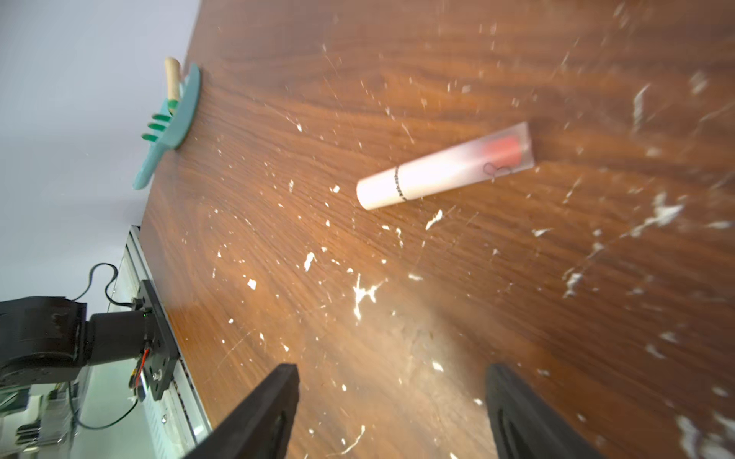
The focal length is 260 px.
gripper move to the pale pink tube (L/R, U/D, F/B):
right 3.1 centimetres, up 5.4 centimetres and forward 6.6 centimetres
